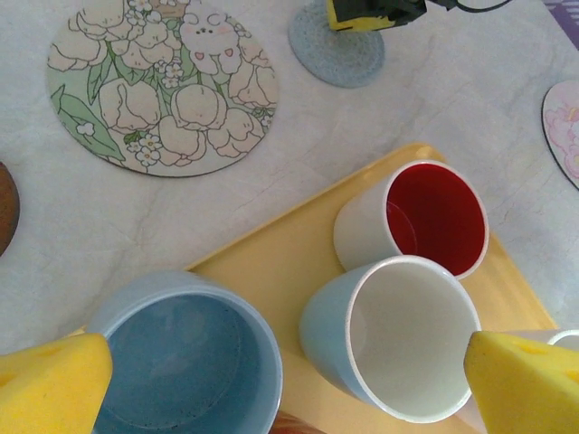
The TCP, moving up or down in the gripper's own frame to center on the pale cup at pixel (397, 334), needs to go 109 millimeters down.
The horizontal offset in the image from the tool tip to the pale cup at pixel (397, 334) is 78 millimeters to the right.
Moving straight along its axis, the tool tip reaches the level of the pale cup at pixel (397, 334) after 118 millimeters.
